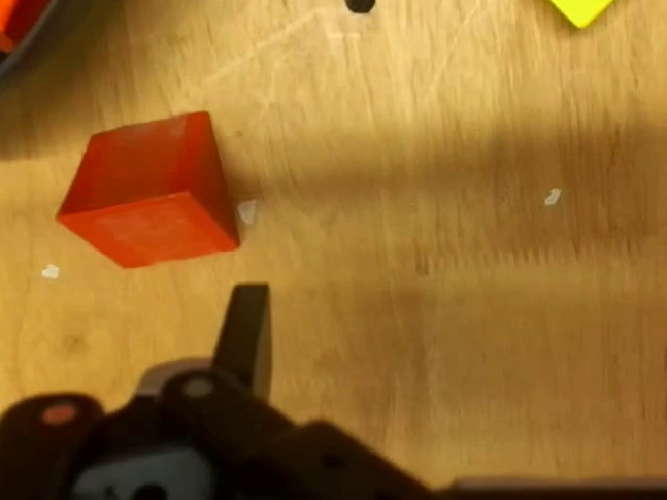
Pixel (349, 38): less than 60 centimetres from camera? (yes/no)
Yes

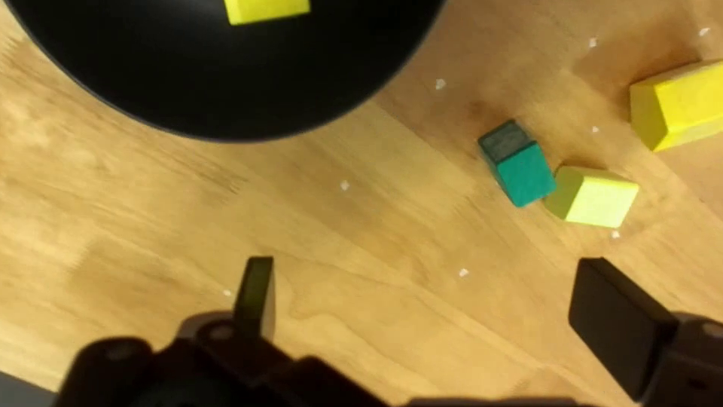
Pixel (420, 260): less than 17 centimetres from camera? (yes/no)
No

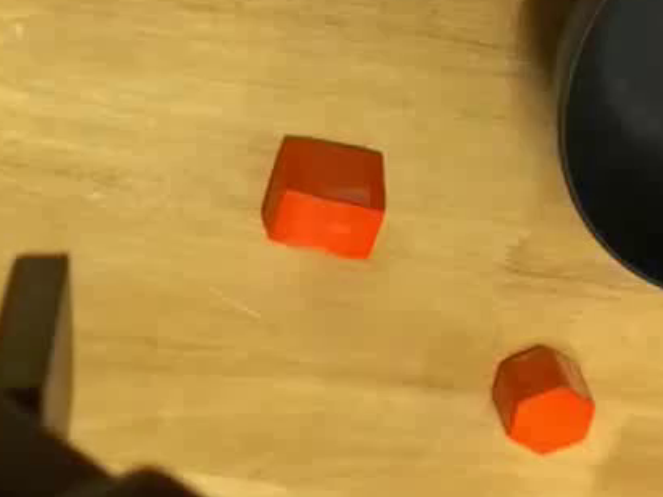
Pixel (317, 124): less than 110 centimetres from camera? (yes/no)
Yes

